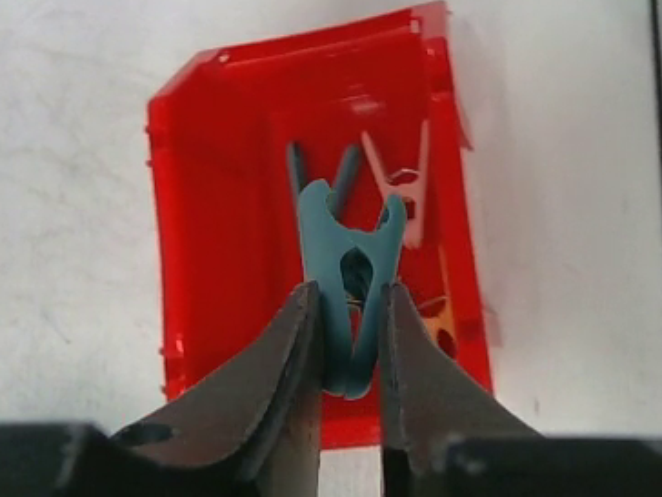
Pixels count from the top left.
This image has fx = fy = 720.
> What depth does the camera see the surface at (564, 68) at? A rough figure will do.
~318 mm
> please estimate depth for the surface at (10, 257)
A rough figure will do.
~390 mm
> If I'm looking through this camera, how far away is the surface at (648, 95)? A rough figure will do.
~306 mm
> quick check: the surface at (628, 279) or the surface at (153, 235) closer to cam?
The surface at (628, 279)
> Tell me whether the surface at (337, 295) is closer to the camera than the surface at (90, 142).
Yes
